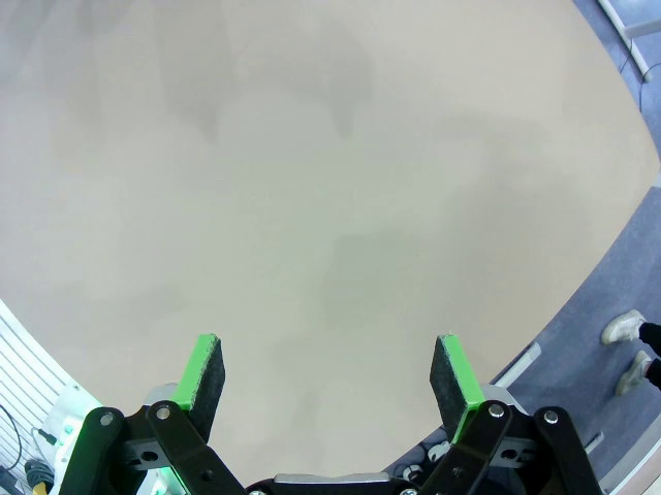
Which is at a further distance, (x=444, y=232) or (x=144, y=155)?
(x=444, y=232)

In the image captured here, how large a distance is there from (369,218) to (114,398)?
28.7 centimetres

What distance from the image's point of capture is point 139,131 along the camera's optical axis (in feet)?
0.82

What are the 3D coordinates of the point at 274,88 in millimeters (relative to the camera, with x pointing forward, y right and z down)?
(254, -42, -123)

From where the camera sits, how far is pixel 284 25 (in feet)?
0.80

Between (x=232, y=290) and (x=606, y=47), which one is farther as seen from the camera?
(x=606, y=47)

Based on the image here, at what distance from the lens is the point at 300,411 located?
31.8 cm

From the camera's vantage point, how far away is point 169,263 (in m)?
0.27

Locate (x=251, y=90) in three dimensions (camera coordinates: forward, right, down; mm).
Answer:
(253, -59, -121)

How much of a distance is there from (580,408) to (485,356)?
1758 millimetres

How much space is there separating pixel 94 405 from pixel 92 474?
0.48 metres

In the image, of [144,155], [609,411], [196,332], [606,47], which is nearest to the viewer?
[144,155]

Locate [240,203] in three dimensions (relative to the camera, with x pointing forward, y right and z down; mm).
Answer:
(271, -68, -38)

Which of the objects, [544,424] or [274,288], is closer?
[544,424]

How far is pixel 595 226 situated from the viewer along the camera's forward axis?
12.28 inches

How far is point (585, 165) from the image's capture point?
29.6 centimetres

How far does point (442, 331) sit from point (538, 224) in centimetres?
13.2

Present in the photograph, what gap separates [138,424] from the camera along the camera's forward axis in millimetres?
86

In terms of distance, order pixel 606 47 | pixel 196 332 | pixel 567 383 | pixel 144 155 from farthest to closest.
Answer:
pixel 567 383 > pixel 606 47 > pixel 196 332 > pixel 144 155

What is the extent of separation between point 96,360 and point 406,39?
1.250 ft

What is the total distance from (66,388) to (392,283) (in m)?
0.47

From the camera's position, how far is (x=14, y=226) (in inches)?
9.80

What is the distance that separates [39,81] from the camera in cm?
22.5
